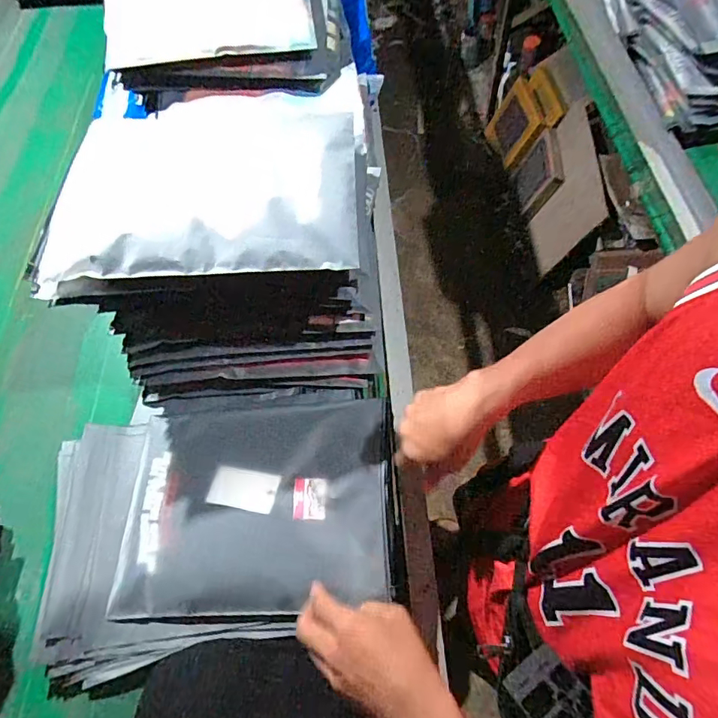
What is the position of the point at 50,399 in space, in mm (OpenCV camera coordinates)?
(-479, 62, 717)

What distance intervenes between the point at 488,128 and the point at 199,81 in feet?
5.602

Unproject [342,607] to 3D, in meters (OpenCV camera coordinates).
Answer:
(-0.015, 0.221, 0.409)

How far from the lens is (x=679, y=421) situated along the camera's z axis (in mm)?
271

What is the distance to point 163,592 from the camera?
0.551 m

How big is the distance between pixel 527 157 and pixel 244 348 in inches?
68.25

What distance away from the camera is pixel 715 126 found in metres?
0.827

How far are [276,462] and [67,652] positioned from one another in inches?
12.26

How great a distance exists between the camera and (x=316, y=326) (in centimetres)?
61.4

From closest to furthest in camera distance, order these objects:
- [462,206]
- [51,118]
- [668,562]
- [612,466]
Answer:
1. [668,562]
2. [612,466]
3. [51,118]
4. [462,206]

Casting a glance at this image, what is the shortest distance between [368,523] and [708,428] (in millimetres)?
377

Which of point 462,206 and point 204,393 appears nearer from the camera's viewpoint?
point 204,393

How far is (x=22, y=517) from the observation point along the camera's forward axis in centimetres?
63.4

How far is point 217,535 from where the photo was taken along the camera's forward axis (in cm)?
56.3

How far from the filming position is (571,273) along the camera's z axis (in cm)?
162.6

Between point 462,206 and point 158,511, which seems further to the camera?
point 462,206

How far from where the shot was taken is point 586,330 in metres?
0.459

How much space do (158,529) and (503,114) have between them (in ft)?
7.234

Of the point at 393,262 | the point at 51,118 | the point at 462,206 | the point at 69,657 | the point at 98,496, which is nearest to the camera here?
the point at 69,657

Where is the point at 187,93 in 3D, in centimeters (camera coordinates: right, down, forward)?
(-28.9, -44.7, 77.7)

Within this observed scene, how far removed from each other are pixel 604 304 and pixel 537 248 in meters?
1.304

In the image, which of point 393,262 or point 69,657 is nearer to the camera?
point 69,657

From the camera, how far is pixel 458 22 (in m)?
2.246
